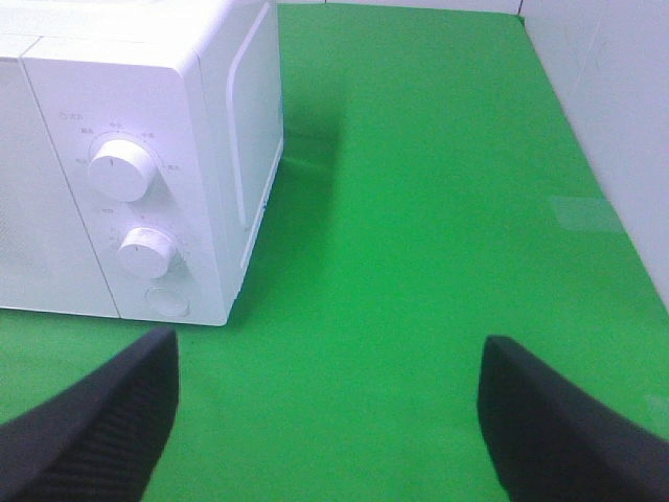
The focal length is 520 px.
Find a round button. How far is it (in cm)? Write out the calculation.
Position in the image: (147, 251)
Edges: (123, 240), (169, 265)
Size in pixels = sqrt((169 - 123)**2 + (265 - 240)**2) = 52 px
Actual size ~ 3.5 cm
Distance from the camera = focal length * actual size / size in pixels = 520 * 3.5 / 52 = 35.0 cm
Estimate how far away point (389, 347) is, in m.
0.451
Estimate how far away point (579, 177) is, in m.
0.644
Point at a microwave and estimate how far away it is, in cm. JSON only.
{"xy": [142, 110], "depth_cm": 30.5}
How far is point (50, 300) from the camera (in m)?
0.430
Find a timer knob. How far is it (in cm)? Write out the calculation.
Position in the image: (121, 169)
Edges: (107, 194), (137, 144)
Size in pixels = sqrt((137 - 107)**2 + (194 - 144)**2) = 58 px
Actual size ~ 3.7 cm
Distance from the camera = focal length * actual size / size in pixels = 520 * 3.7 / 58 = 33.2 cm
